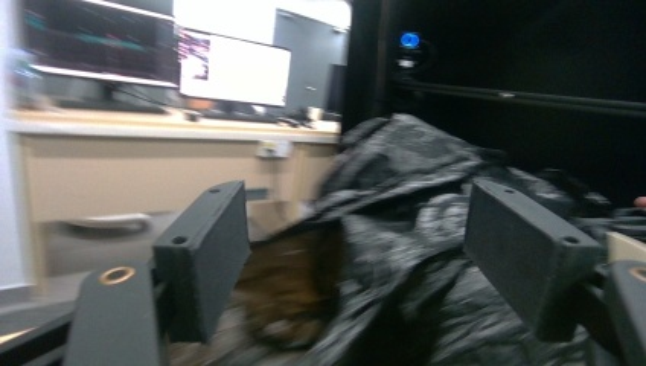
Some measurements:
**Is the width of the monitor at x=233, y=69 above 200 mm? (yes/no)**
Yes.

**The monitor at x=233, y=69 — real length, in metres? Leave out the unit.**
0.637

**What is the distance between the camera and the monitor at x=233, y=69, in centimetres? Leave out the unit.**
188.3

